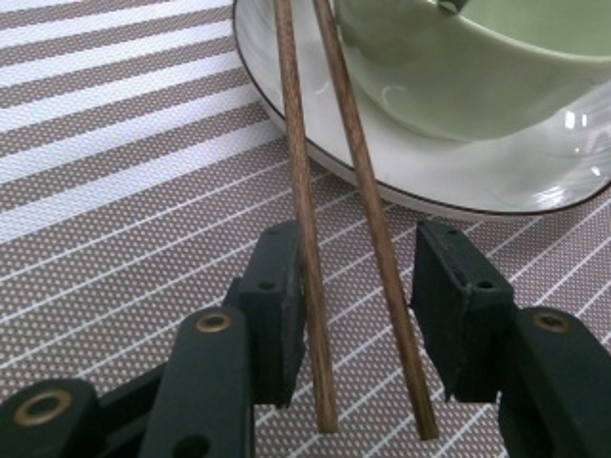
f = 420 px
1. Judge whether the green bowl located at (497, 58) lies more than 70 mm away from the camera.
Yes.
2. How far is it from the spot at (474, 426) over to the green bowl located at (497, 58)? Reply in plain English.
Roughly 114 mm in a straight line.
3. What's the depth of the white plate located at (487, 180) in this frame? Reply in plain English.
It's about 176 mm away.
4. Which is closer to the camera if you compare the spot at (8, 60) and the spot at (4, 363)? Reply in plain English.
The spot at (4, 363), by the look of it.
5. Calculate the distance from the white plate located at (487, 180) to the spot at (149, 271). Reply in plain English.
140 mm or so.
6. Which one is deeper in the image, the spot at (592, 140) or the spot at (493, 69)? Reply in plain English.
The spot at (592, 140).
